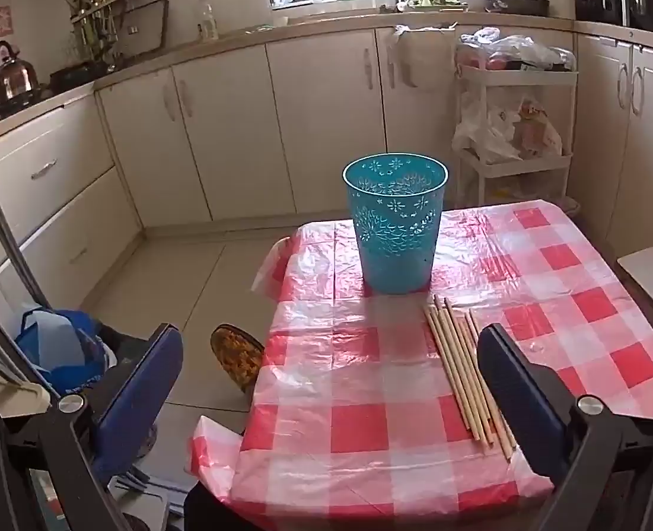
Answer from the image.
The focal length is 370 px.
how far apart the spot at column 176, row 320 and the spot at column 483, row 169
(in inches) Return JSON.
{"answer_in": 41.0}

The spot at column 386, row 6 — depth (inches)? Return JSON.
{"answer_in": 44.8}

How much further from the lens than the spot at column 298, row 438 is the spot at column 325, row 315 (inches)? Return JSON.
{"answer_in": 4.8}

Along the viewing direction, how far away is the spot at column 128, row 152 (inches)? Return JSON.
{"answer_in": 53.4}

